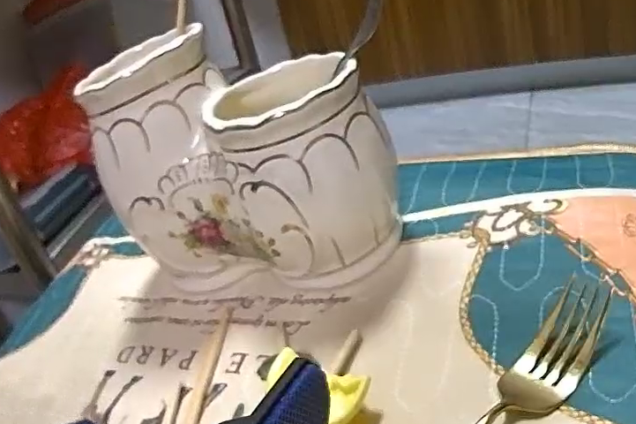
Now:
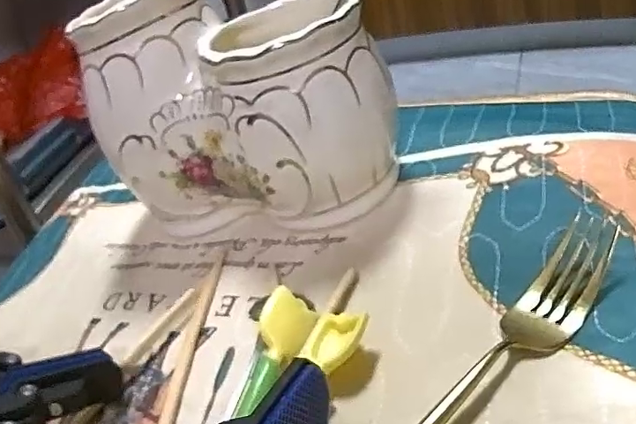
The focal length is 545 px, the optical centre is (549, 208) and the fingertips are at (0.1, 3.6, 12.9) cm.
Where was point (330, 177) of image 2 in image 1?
[333, 241]
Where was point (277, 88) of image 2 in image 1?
[278, 156]
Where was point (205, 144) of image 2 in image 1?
[212, 207]
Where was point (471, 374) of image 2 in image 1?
out of view
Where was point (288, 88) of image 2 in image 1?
[289, 156]
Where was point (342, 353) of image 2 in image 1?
[346, 414]
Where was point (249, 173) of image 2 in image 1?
[254, 236]
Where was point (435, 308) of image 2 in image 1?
[435, 369]
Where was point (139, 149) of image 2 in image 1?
[148, 210]
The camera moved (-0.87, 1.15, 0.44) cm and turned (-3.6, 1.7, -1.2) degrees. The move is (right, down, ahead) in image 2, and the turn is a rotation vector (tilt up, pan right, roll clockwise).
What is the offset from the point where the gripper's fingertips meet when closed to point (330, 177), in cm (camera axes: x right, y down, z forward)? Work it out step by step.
In image 1: (333, 241)
Lens distortion: too large to triangulate
Estimated depth ~ 22.7 cm
Right of the camera ~ -9.7 cm
Down from the camera ~ -1.4 cm
From the fingertips = (right, down, depth) - fingertips = (-9.7, -1.4, 22.7) - (0.1, 3.6, 12.9) = (-9.8, -5.0, 9.8) cm
If I closed now, would that point be between the fingertips? no
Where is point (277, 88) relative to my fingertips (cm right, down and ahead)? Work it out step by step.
In image 1: (278, 156)
Lens distortion: too large to triangulate
Estimated depth ~ 20.0 cm
Right of the camera ~ -11.2 cm
Down from the camera ~ -4.9 cm
From the fingertips = (right, down, depth) - fingertips = (-11.2, -4.9, 20.0) - (0.1, 3.6, 12.9) = (-11.3, -8.5, 7.1) cm
If I closed now, would that point be between the fingertips? no
